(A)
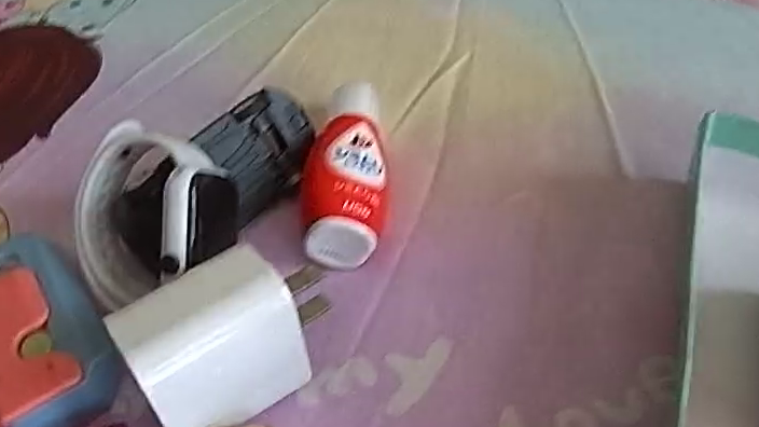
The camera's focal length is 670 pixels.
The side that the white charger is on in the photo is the left.
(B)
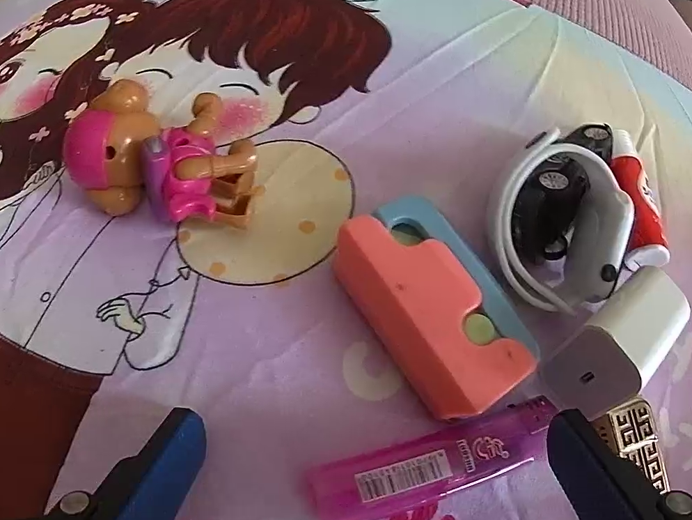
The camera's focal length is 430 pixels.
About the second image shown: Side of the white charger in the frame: right.
